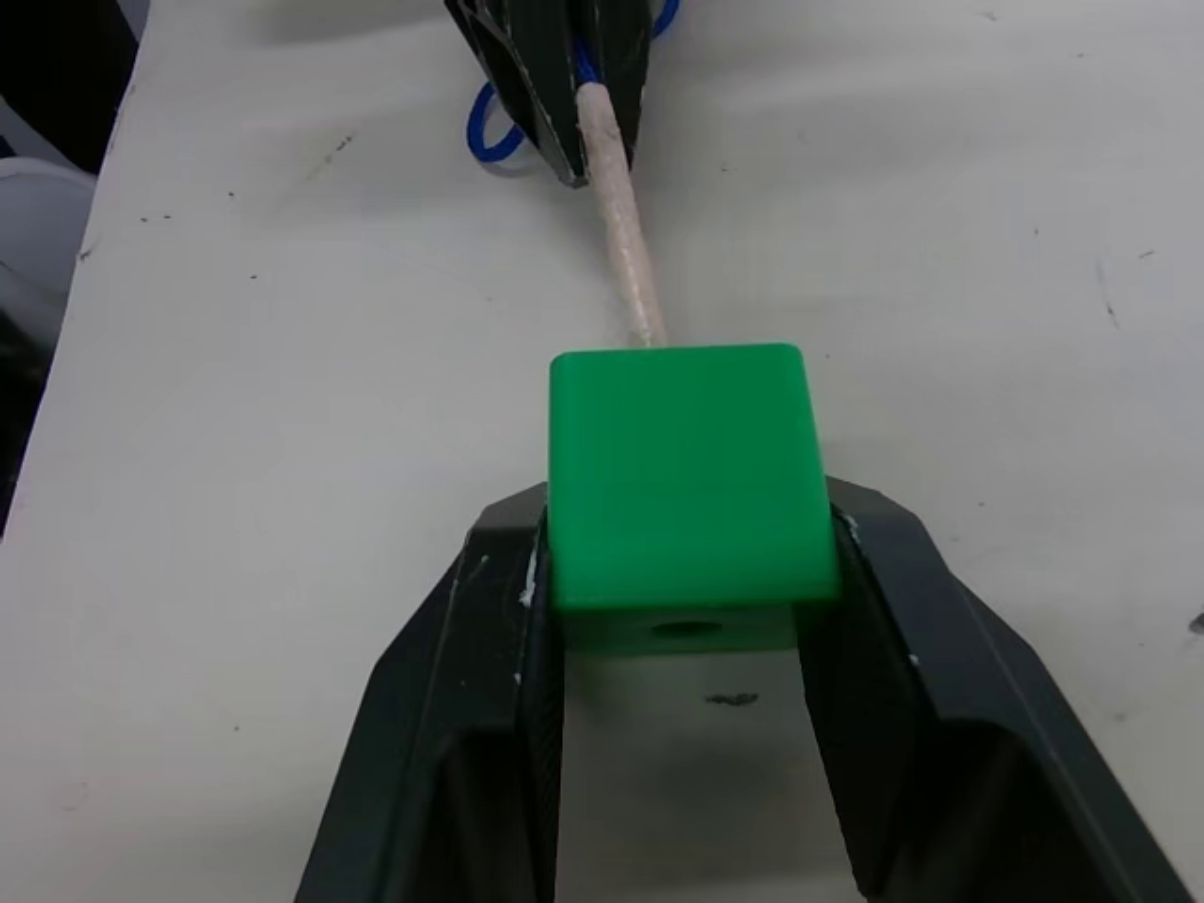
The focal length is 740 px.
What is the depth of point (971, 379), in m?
0.11
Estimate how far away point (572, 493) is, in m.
0.07
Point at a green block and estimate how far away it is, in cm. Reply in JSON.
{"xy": [691, 540], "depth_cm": 7.0}
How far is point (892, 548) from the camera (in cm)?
6.9
